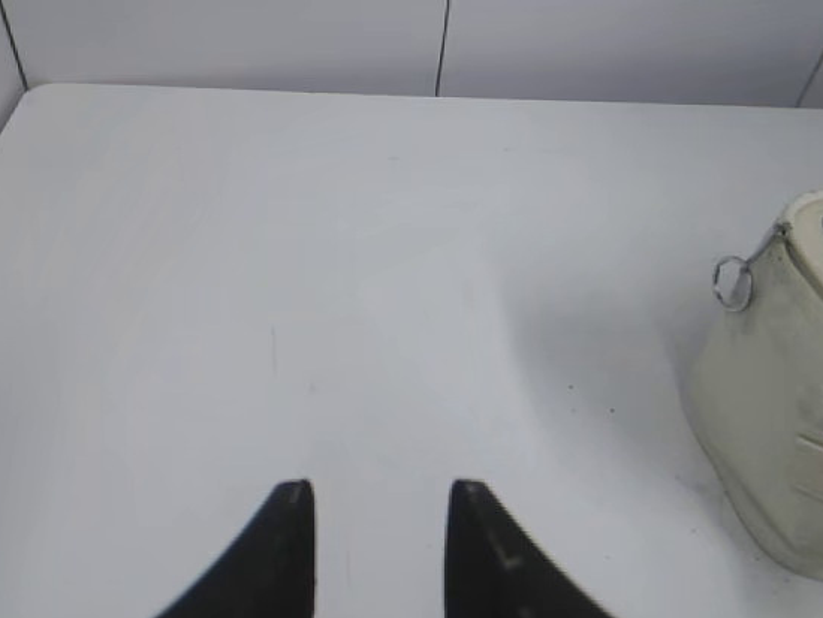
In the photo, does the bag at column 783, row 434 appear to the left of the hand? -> no
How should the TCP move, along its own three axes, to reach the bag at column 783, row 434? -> 20.4 cm right / 10.3 cm down / 22.9 cm forward
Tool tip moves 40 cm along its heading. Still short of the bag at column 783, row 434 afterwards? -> no
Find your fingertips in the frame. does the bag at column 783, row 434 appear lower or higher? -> higher
